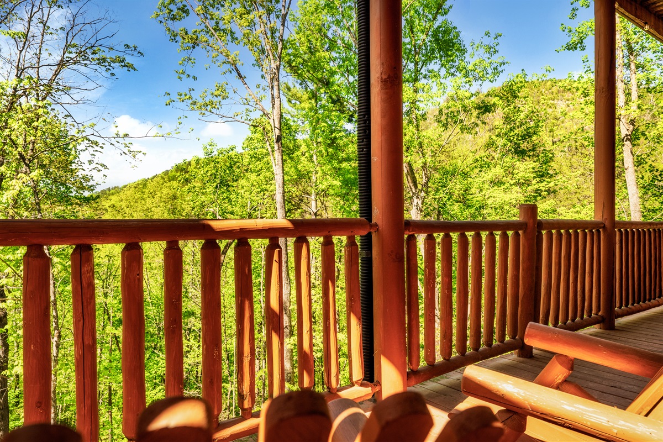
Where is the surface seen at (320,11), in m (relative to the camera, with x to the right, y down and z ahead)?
(-0.40, -7.73, 14.13)

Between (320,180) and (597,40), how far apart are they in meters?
11.2

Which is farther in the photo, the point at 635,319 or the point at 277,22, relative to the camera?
the point at 277,22

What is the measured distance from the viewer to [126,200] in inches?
830

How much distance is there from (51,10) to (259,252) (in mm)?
9757

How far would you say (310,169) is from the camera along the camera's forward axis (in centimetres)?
1459

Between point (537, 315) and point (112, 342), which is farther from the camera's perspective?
point (112, 342)

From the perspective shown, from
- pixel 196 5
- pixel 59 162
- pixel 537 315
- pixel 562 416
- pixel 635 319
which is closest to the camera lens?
pixel 562 416

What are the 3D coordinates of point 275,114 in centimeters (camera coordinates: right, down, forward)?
(-187, -354, 1272)

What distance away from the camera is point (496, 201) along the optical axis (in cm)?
1359

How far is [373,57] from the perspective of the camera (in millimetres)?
1914

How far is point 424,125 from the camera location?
14602 mm

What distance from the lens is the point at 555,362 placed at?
126 centimetres

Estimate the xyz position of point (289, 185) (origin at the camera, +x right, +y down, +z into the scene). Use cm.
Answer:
(-175, -147, 1583)

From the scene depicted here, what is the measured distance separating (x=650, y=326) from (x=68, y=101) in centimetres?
1170

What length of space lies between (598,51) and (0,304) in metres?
9.86

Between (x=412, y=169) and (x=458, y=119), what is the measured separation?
2.38 metres

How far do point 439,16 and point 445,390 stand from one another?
1497 centimetres

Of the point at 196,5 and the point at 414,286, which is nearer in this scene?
the point at 414,286

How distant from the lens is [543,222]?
113 inches

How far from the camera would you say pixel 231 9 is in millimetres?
12727

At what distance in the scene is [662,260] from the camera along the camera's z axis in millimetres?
4406

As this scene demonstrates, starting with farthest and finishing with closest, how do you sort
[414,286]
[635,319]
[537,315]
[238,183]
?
[238,183], [635,319], [537,315], [414,286]
